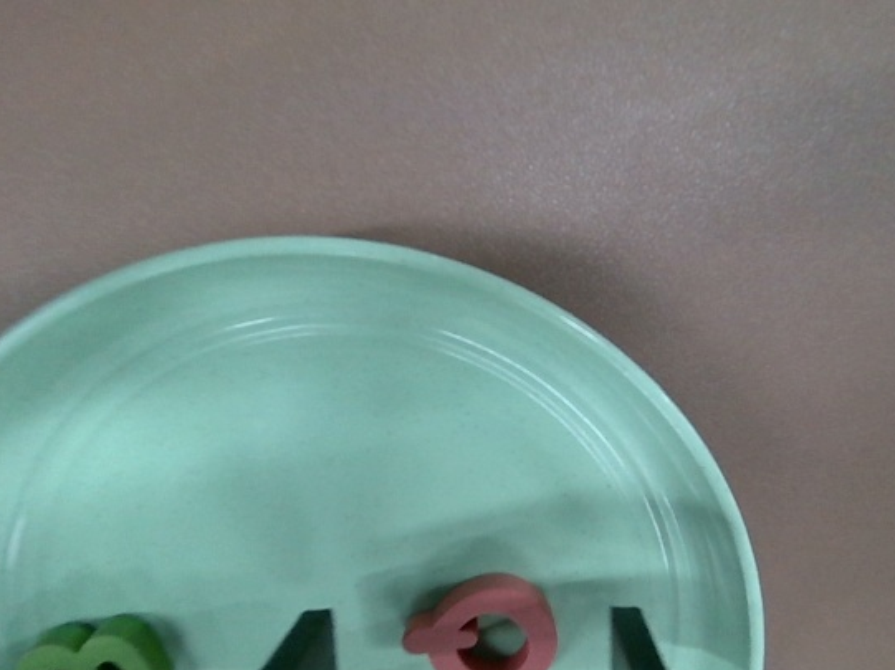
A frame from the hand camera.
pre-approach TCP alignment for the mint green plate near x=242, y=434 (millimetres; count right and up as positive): [-54, +52]
